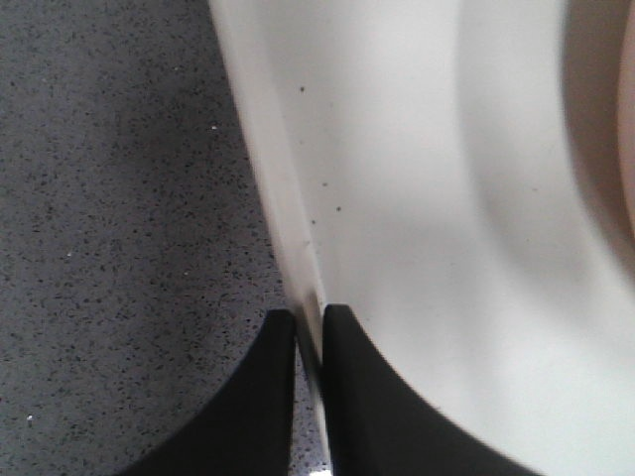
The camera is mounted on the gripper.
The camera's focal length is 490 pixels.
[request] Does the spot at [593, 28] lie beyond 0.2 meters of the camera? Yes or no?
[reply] no
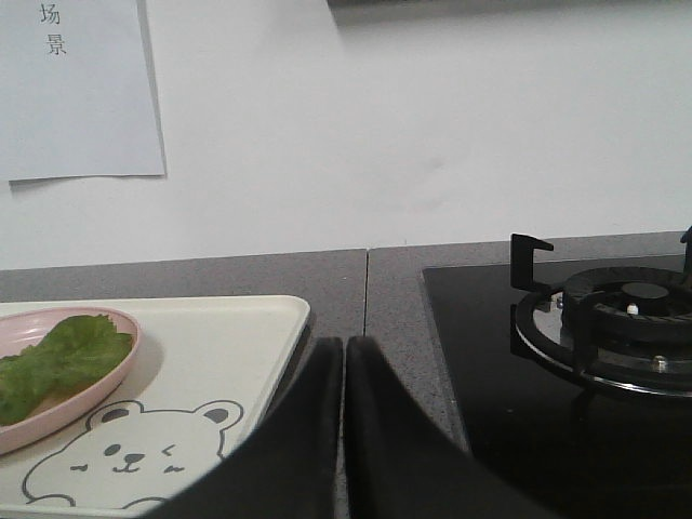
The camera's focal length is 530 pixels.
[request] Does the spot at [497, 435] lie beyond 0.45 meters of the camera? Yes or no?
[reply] no
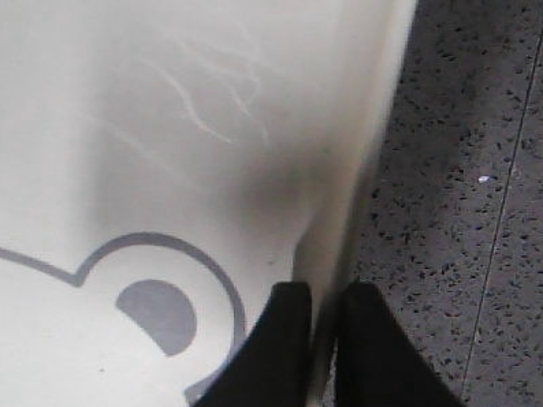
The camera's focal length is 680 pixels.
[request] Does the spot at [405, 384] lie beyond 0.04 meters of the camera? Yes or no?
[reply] yes
